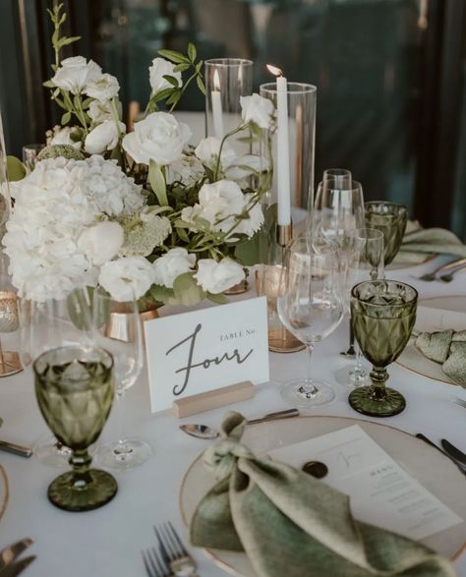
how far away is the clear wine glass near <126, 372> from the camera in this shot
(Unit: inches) 52.0 in
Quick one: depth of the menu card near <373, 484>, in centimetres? 127.4 cm
